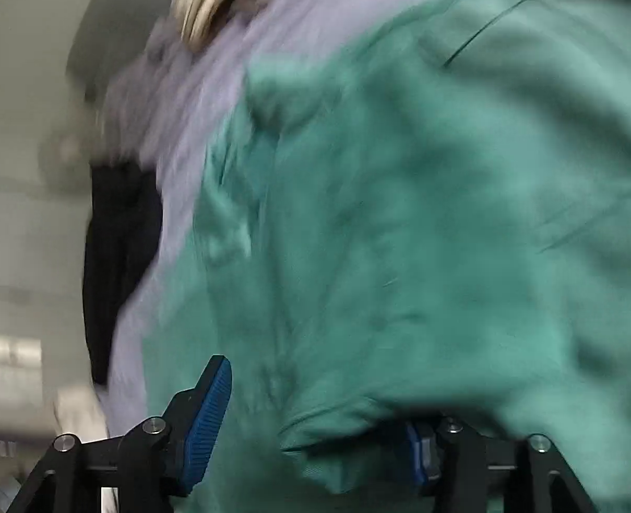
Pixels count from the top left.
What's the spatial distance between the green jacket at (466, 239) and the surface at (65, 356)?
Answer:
Roughly 1934 millimeters in a straight line.
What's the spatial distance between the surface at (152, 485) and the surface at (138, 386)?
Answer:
Roughly 354 millimeters in a straight line.
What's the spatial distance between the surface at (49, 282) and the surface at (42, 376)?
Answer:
Roughly 532 millimeters in a straight line.
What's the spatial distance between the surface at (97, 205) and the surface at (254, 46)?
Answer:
Roughly 308 millimeters in a straight line.
